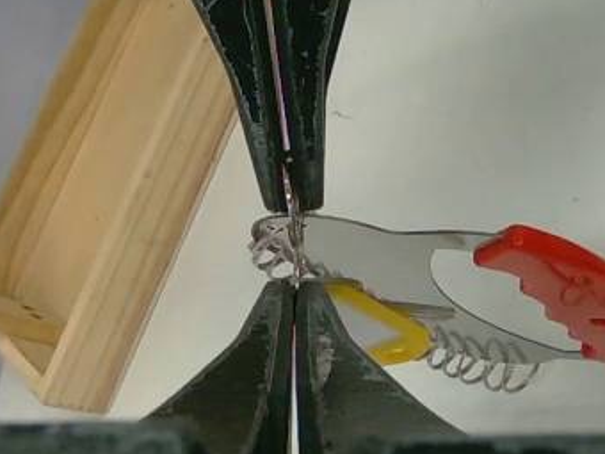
point 184,159 z-depth:
0.49 m
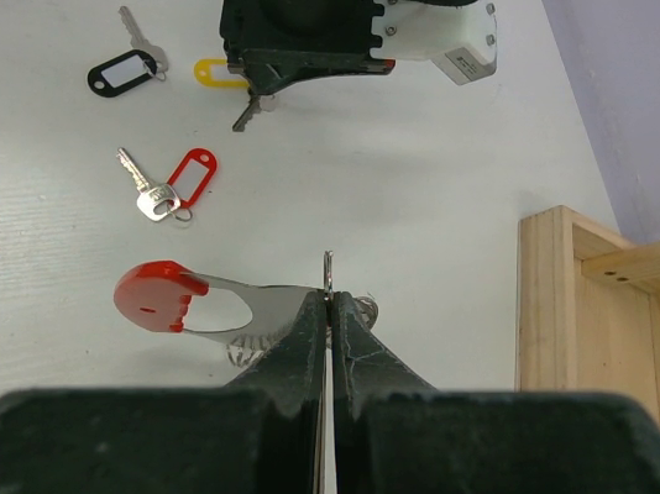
point 110,245 z-depth:
0.29 m
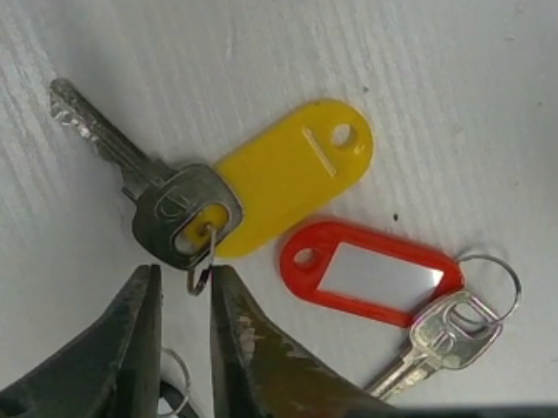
point 288,217 z-depth:
0.16 m
